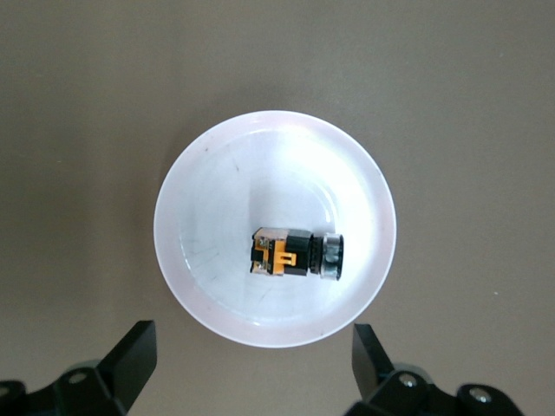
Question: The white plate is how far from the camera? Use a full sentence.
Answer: The depth of the white plate is 26.3 centimetres.

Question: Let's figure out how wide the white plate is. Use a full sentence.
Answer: The width across the white plate works out to 18.3 centimetres.

